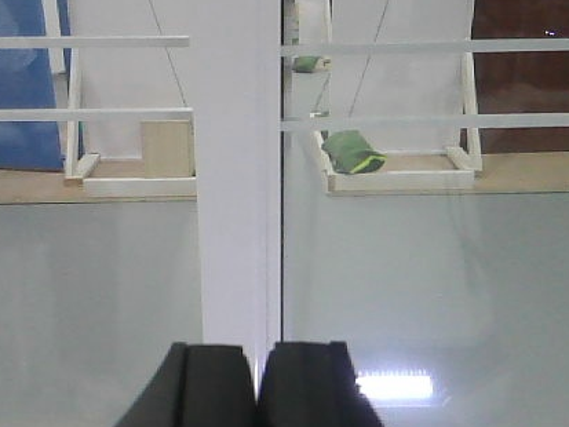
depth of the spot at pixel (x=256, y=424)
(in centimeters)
9.1 cm
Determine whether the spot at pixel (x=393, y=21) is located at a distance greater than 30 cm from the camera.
Yes
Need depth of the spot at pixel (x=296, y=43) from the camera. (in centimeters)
54.7 cm
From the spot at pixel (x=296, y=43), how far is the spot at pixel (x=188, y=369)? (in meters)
0.473 m
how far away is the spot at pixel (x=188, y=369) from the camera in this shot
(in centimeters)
10.3 cm
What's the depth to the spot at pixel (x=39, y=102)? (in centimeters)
59.5 cm
